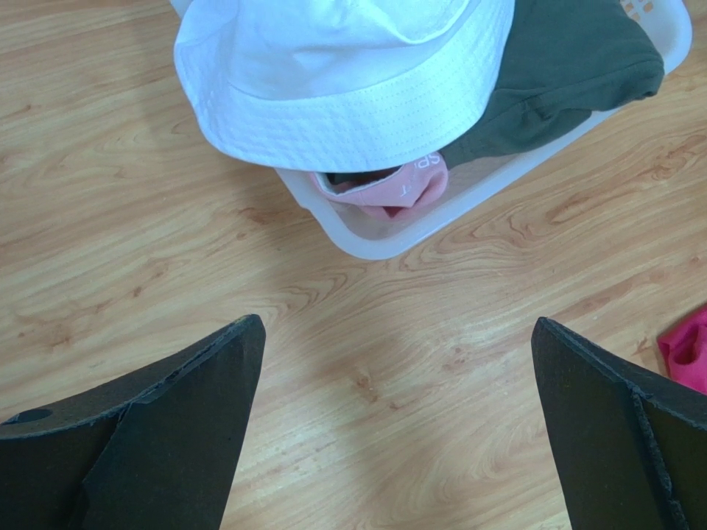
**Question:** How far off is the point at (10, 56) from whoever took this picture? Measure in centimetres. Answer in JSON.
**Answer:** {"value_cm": 42.0}

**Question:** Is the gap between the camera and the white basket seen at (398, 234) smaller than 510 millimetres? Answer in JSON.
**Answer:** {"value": true}

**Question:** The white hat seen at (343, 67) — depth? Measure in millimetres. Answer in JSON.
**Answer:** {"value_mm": 267}

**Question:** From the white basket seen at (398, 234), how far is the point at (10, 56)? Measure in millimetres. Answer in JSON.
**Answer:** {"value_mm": 356}

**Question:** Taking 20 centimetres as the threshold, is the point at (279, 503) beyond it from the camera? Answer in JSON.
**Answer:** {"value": true}

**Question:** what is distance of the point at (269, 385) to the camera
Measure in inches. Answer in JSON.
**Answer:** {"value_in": 16.7}

